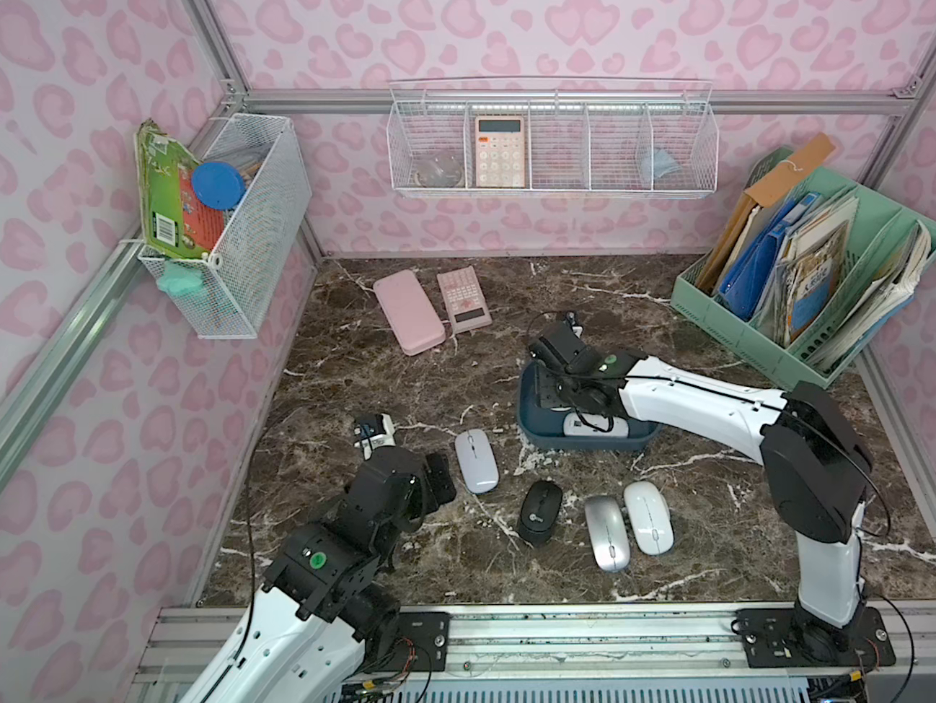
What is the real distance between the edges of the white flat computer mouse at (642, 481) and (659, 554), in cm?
11.0
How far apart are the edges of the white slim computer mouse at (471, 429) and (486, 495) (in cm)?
11.0
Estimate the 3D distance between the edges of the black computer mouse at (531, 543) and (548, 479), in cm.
9.9
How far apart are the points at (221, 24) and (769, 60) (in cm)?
91.6
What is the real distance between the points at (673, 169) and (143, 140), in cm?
82.4
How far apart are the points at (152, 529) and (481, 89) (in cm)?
85.9
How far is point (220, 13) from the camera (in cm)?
86.4
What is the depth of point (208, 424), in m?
0.89
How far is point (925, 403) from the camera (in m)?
0.99
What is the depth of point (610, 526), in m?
0.87
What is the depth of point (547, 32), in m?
0.90
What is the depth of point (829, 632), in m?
0.64
